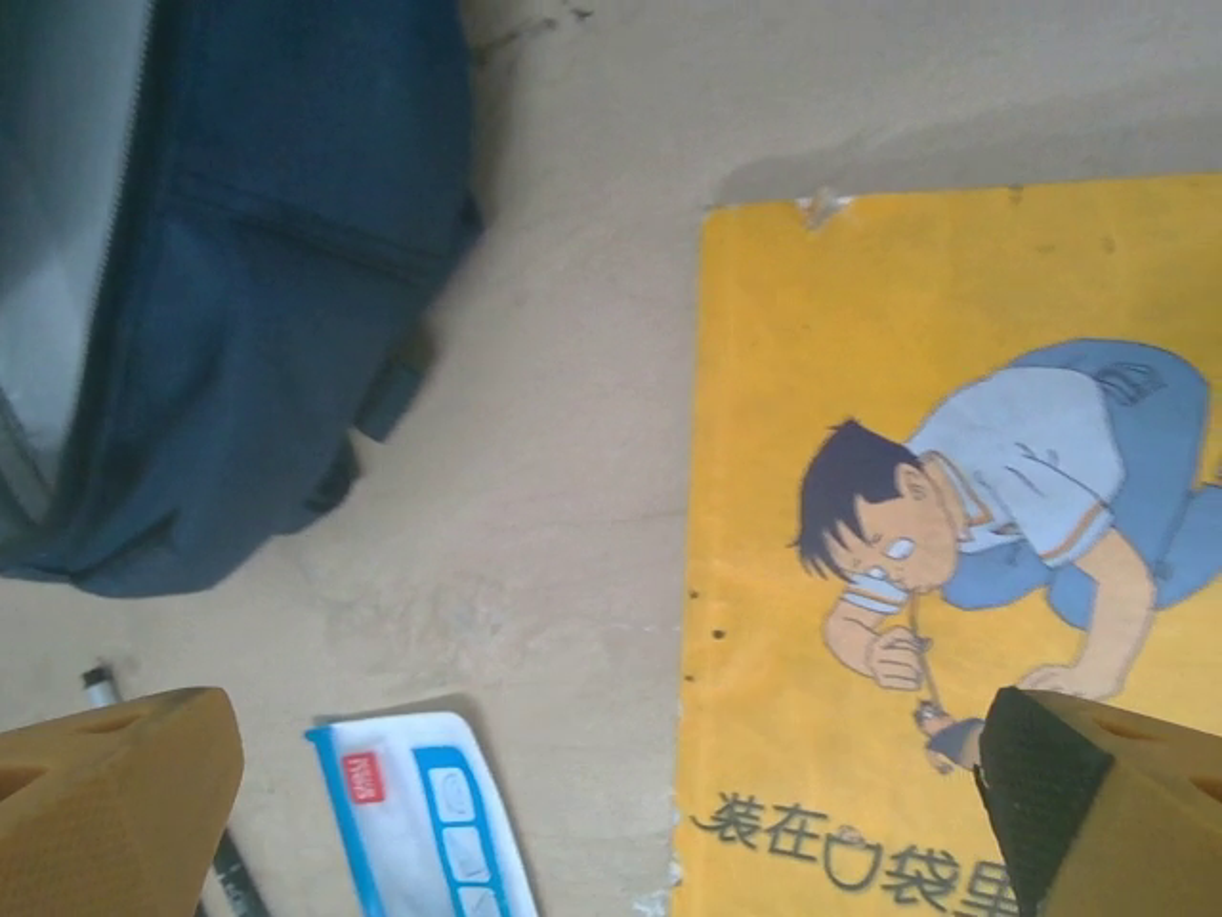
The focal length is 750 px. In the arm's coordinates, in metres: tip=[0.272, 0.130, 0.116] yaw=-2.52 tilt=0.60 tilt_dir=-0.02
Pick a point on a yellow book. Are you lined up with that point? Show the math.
Yellow book: pixel (957, 495)
Spot straight below the gripper: (806, 558)
Gap right in the image ≈ 0.031 m
Gap up in the image ≈ 0.018 m
Image right, in the arm's axes = (cos(yaw), sin(yaw)) = (cos(-2.52), sin(-2.52)) = (-0.813, -0.582)
Image up, in the arm's axes = (-sin(yaw), cos(yaw)) = (0.582, -0.813)
Move = gap right × image right + gap up × image up = 0.031 × (-0.813, -0.582) + 0.018 × (0.582, -0.813) = (-0.015, -0.033) m
Goal = tip + move = (0.272, 0.130) + (-0.015, -0.033) = (0.257, 0.097) m
Length of the move = √((-0.015)² + (-0.033)²) = 0.036 m
Lined up (within 0.02 m)? 0.036 ≥ 0.02, so no
